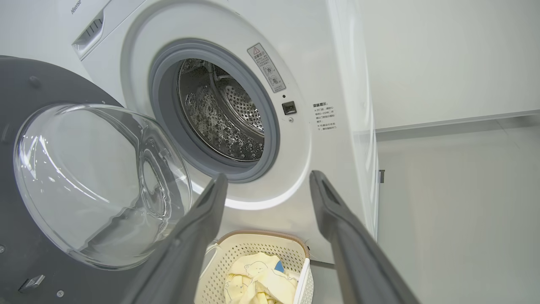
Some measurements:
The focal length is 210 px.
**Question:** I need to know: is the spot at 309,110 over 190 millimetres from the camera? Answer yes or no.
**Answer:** yes

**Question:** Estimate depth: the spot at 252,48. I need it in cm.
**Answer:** about 32 centimetres

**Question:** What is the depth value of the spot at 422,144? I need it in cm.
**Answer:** about 85 centimetres

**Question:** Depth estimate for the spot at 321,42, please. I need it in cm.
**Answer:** about 27 centimetres

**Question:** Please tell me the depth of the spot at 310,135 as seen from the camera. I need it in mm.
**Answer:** about 348 millimetres

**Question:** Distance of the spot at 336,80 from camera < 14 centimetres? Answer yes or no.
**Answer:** no

